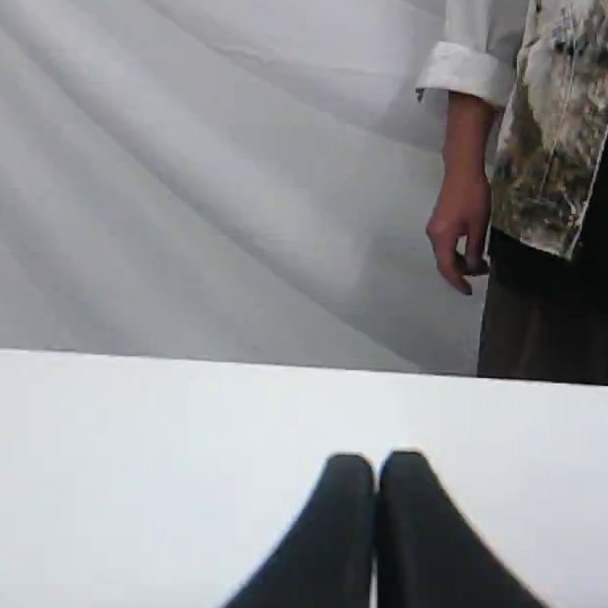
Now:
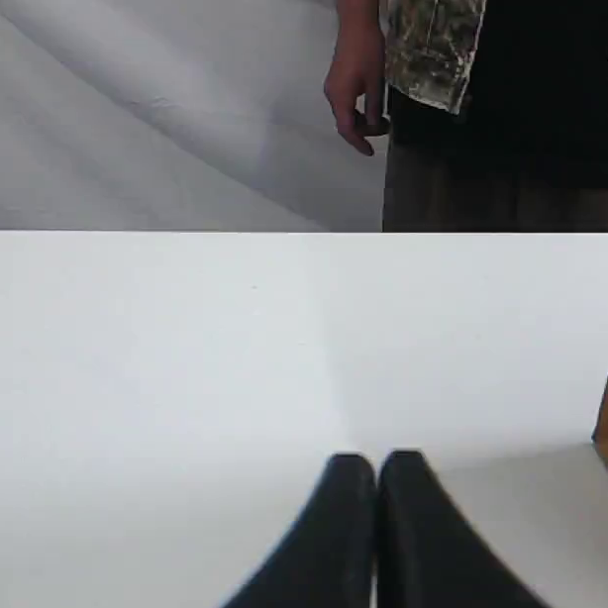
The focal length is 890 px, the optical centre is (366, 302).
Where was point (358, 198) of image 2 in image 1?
[451, 335]
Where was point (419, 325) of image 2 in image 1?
[514, 473]
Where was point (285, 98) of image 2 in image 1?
[384, 234]
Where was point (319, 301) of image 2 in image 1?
[415, 442]
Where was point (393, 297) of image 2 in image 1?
[488, 442]
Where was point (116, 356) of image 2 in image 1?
[219, 486]
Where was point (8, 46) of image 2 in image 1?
[133, 177]
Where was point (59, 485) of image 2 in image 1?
out of view
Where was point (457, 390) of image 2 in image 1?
[554, 546]
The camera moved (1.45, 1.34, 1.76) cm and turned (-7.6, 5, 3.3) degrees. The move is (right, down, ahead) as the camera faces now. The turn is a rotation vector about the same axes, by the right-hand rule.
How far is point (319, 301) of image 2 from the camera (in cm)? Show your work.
Same point in image 1: (415, 442)
Lens distortion: small
Corrected for the turn = (415, 442) rotated by (7.6, -5, -3.3) degrees = (342, 322)
Parallax in x = 342 − 319 = 23 px
Pixels from centre = 342 − 366 = -24 px
Depth = (focal length × move right − pixels from centre × move ahead) ÷ parallax = (890 × 1.45 − (-24) × 1.76) ÷ 23 = (1290.5 − (-42.24)) ÷ 23 = 1332.74 ÷ 23 = 57.9 cm
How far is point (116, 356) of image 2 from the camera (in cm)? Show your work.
Same point in image 1: (219, 486)
Lens distortion: small
Corrected for the turn = (219, 486) rotated by (7.6, -5, -3.3) degrees = (149, 378)
Parallax in x = 149 − 116 = 33 px
Pixels from centre = 149 − 366 = -217 px
Depth = (focal length × move right − pixels from centre × move ahead) ÷ parallax = (890 × 1.45 − (-217) × 1.76) ÷ 33 = (1290.5 − (-381.92)) ÷ 33 = 1672.42 ÷ 33 = 50.7 cm
